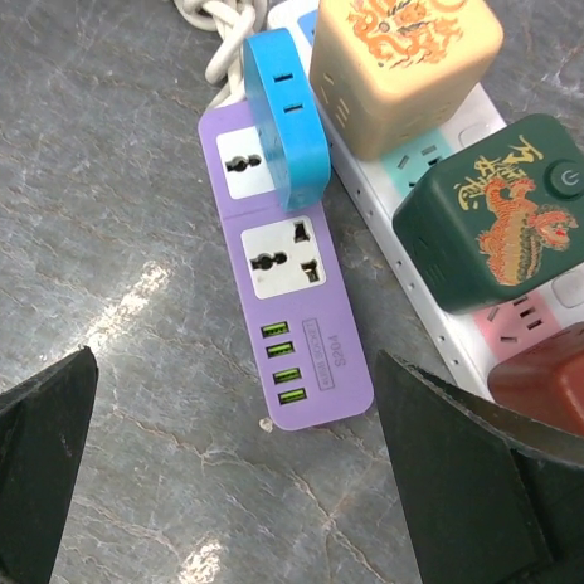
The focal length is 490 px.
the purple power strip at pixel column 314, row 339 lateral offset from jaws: Right 4 cm.
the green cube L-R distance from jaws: Right 10 cm.
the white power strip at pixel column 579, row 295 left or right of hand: Right.
